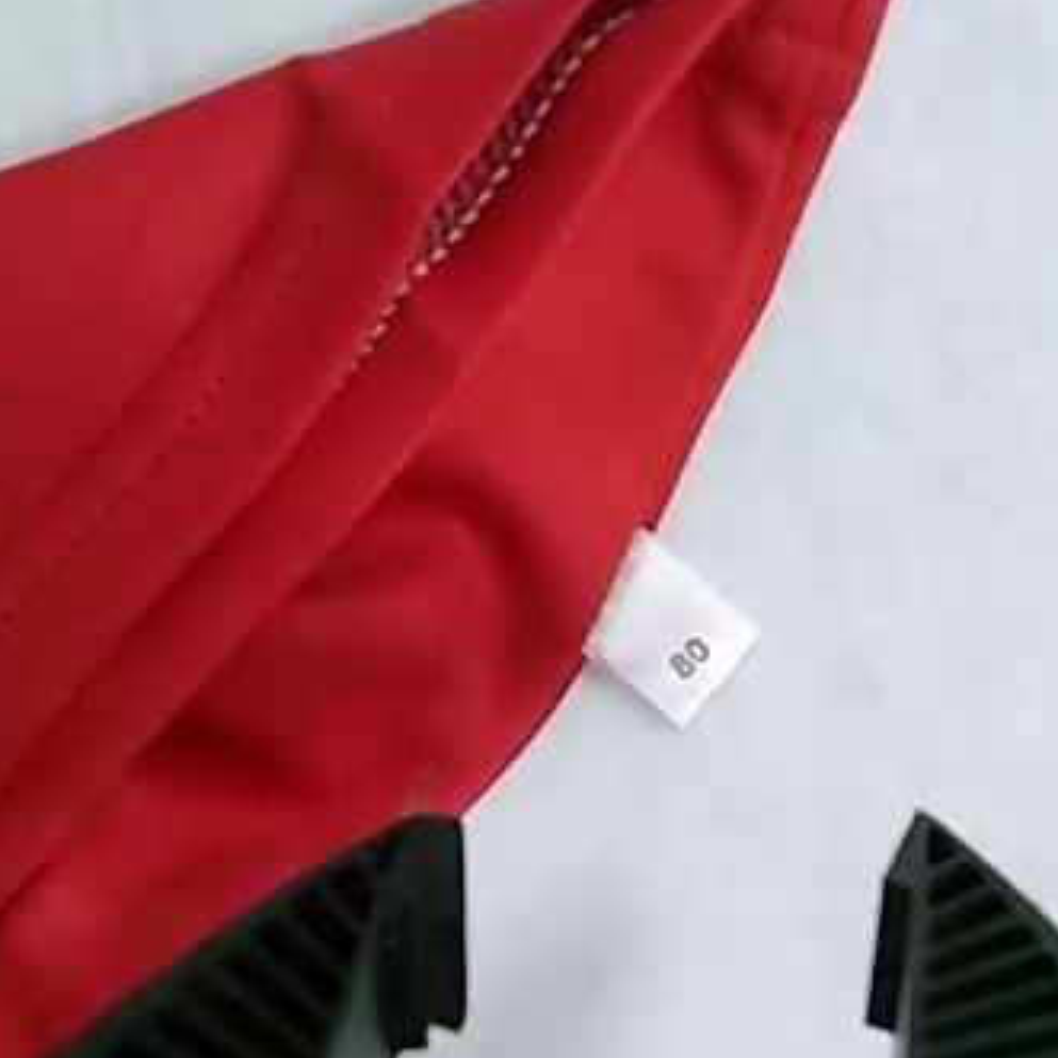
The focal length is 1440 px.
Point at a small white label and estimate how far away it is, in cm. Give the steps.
Position in the image: (669, 634)
Edges: (614, 589), (726, 679)
Apparent span = √((726 - 614)² + (679 - 589)²) = 144 px
Physical span ≈ 1.6 cm
Depth = focal length × physical span / apparent span = 1440 × 1.6 / 144 = 16.0 cm
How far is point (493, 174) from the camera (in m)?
0.140
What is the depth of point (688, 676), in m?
0.161
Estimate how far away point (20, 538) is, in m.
0.151
